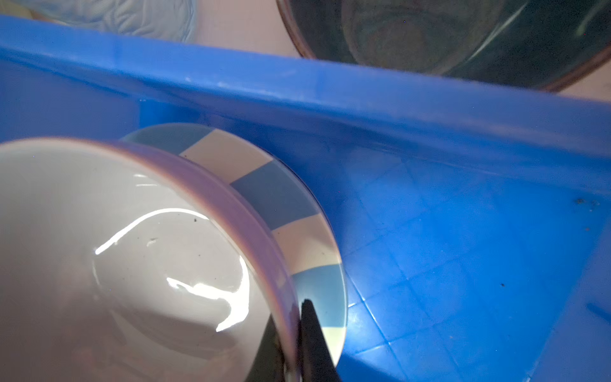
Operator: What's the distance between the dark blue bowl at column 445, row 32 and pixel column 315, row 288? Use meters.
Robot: approx 0.158 m
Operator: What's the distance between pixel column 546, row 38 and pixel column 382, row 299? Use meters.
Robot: approx 0.159 m
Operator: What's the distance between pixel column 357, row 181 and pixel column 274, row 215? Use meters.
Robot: approx 0.067 m
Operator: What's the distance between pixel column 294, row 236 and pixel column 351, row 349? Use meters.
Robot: approx 0.116 m
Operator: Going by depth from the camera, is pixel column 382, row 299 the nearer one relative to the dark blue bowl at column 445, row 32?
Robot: No.
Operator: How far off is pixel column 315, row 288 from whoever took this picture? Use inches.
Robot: It's 5.0 in away.
